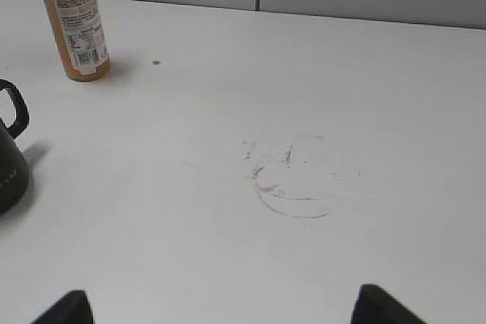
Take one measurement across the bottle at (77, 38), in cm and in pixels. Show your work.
True span ≈ 4.7 cm
Edges: (57, 42), (103, 33)
Apparent span = √((103 − 57)² + (42 − 33)²) = 47 px
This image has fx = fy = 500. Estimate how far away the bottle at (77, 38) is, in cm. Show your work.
Distance = focal length × true span / apparent span = 500 × 4.7 / 47 = 50.0 cm
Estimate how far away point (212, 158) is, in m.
0.46
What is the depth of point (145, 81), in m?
0.54
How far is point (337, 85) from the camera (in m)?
0.53
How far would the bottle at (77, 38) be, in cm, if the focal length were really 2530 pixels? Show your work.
Distance = focal length × true span / apparent span = 2530 × 4.7 / 47 = 253.0 cm
